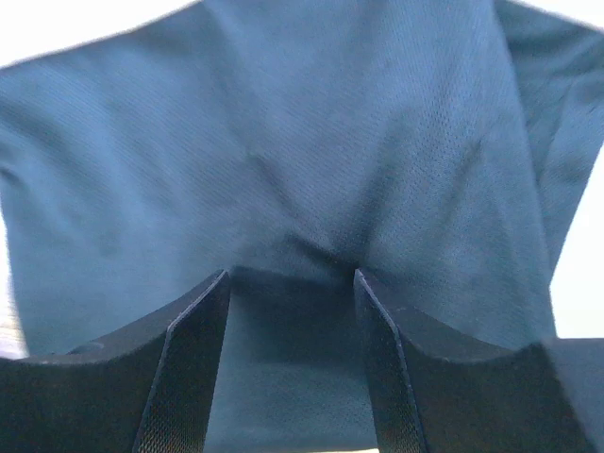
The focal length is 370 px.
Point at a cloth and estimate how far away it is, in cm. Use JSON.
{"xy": [290, 145], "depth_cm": 16.1}
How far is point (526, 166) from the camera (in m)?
0.15
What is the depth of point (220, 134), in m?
0.17
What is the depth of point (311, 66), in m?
0.15
